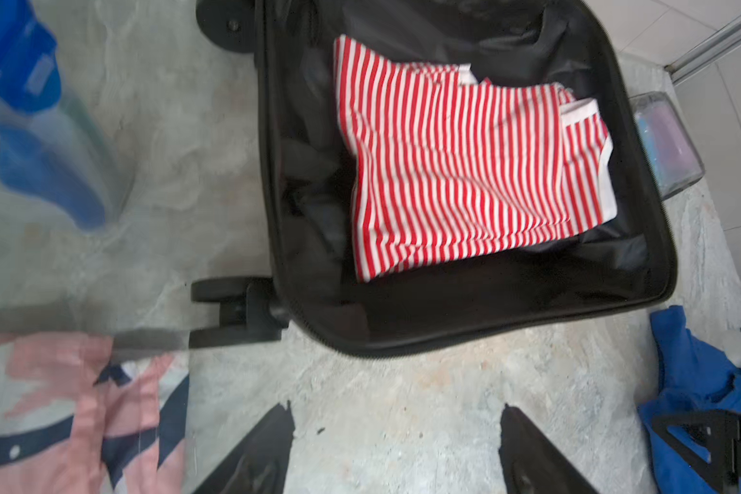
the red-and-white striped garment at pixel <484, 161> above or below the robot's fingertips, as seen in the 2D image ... Above
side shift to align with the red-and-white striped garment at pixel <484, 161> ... 0.093 m right
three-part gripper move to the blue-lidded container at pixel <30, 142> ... 0.163 m left; 0.058 m up; 0.089 m forward
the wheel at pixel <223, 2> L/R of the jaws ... Left
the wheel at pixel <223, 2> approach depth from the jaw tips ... 0.257 m
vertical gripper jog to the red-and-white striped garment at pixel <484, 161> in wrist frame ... 0.002 m up
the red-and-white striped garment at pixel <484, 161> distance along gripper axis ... 0.264 m
